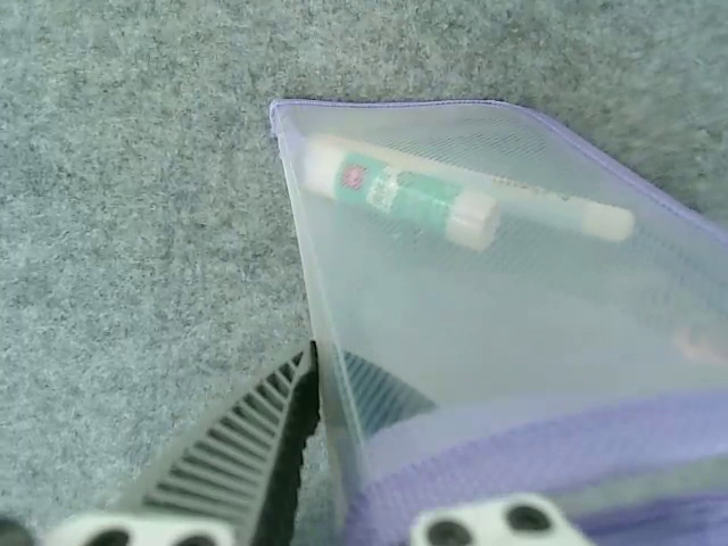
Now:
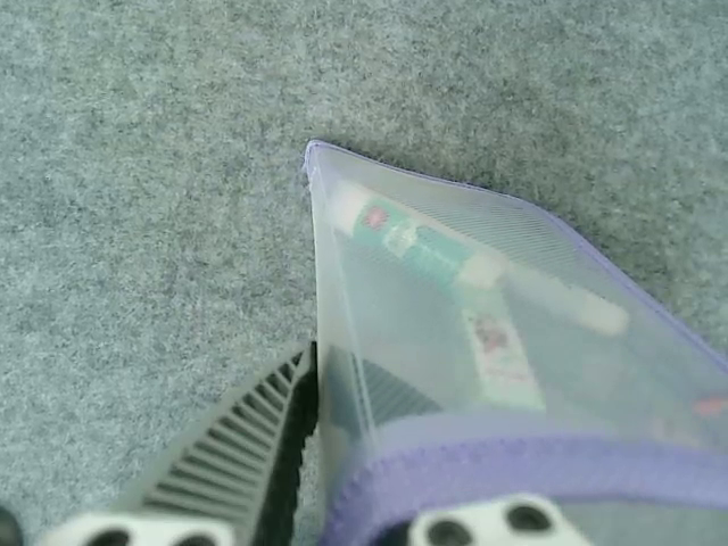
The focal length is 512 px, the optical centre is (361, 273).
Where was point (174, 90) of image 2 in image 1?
[158, 44]
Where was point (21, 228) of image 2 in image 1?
[9, 198]
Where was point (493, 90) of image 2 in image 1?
[496, 23]
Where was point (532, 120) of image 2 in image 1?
[541, 52]
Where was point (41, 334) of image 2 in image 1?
[39, 308]
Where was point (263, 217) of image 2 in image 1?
[260, 173]
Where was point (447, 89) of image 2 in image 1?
[447, 25]
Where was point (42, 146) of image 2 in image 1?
[25, 111]
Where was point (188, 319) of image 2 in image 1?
[188, 284]
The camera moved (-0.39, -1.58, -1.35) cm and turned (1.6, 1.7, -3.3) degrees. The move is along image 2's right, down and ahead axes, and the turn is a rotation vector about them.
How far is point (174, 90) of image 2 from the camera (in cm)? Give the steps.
Same point in image 1: (158, 44)
Lens distortion: small
Corrected for the turn = (158, 44) rotated by (-1.6, -1.7, 3.3) degrees = (156, 47)
Disparity in y = 47 - 90 = -43 px
Pixels from centre = 47 - 273 = -226 px
Depth = (focal length × move down - pixels from centre × move ahead) / disparity = (512 × (-1.58) - (-226) × (-1.35)) / (-43) = (-808.96 - 305.1) / (-43) = -1114.06 / (-43) = 25.9 cm
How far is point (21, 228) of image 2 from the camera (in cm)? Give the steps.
Same point in image 1: (9, 198)
Lens distortion: small
Corrected for the turn = (9, 198) rotated by (-1.6, -1.7, 3.3) degrees = (-8, 190)
Disparity in y = 190 - 228 = -38 px
Pixels from centre = 190 - 273 = -83 px
Depth = (focal length × move down - pixels from centre × move ahead) / disparity = (512 × (-1.58) - (-83) × (-1.35)) / (-38) = (-808.96 - 112.05) / (-38) = -921.01 / (-38) = 24.2 cm
